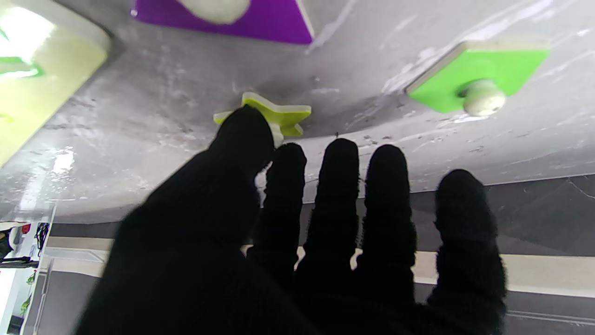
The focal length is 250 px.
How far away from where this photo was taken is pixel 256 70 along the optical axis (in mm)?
88

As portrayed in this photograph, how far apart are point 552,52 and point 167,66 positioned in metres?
0.13

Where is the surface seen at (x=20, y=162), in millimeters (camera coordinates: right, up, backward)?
(-201, 1, -179)

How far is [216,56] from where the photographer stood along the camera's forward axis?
80mm

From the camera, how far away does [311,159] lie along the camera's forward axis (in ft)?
0.60

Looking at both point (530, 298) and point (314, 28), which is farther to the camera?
point (530, 298)

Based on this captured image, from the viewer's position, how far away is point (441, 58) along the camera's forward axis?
8.4 cm

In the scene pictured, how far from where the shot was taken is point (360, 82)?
96 mm

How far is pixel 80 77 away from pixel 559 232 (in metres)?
0.40

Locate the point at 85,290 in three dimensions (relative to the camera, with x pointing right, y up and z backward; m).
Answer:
(-0.517, -0.304, -0.605)

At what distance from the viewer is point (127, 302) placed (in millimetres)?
48

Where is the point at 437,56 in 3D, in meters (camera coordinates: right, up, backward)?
(0.045, 0.035, -0.083)

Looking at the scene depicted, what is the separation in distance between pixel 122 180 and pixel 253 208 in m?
0.23

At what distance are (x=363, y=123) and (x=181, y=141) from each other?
0.11m

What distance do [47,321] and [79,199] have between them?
615 millimetres

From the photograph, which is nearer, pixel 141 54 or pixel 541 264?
pixel 141 54

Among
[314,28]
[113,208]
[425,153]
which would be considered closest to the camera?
[314,28]

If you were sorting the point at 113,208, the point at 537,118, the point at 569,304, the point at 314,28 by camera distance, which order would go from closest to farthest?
1. the point at 314,28
2. the point at 537,118
3. the point at 569,304
4. the point at 113,208

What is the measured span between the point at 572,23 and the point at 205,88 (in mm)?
118

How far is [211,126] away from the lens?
5.14 inches

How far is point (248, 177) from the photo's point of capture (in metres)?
0.07

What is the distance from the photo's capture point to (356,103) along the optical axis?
111 mm

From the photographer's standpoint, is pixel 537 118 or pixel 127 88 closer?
pixel 127 88
